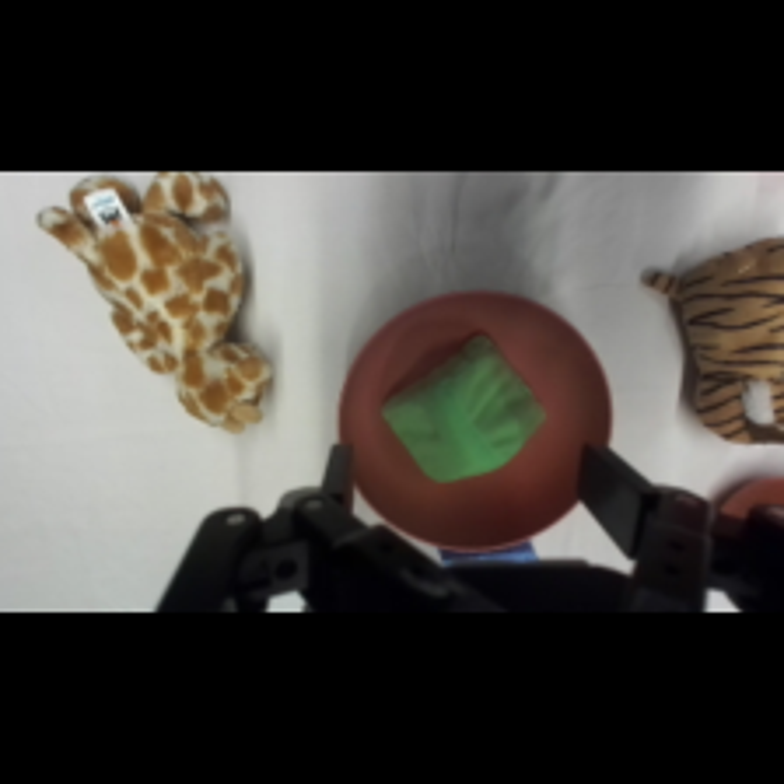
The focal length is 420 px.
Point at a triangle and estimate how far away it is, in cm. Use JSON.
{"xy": [467, 414], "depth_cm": 27.0}
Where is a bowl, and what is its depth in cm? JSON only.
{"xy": [379, 379], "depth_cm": 30.3}
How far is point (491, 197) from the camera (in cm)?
29.6
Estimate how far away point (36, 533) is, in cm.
36.8
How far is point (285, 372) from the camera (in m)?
0.329
